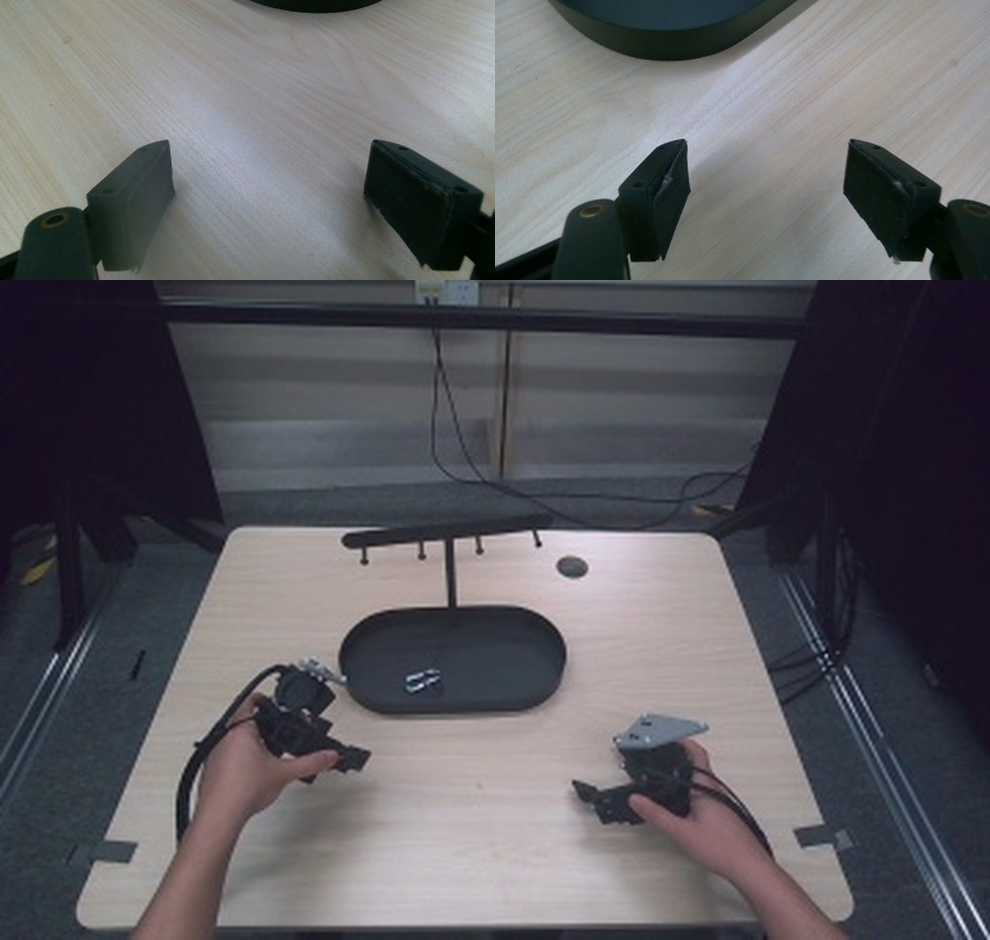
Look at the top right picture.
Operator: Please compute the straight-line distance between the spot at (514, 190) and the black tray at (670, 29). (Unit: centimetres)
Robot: 10.9 centimetres
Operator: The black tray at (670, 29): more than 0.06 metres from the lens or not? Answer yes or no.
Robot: yes
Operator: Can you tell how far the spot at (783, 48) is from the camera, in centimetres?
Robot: 15.4 centimetres
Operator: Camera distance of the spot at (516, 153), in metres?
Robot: 0.125 metres
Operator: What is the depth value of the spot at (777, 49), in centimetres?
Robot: 15.4 centimetres
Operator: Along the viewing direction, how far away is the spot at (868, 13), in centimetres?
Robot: 16.7 centimetres
